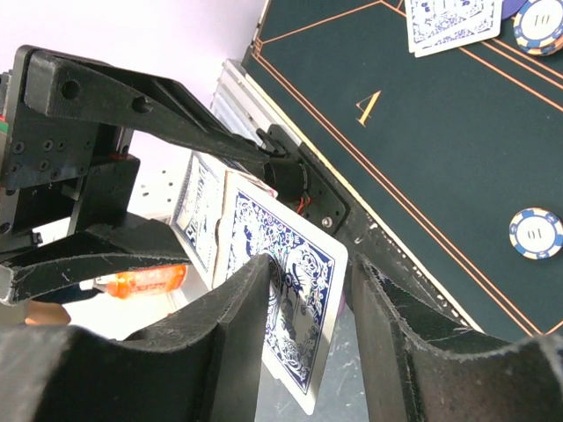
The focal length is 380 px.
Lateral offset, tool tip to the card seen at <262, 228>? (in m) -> 0.019 m to the left
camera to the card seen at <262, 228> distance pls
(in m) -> 0.161 m
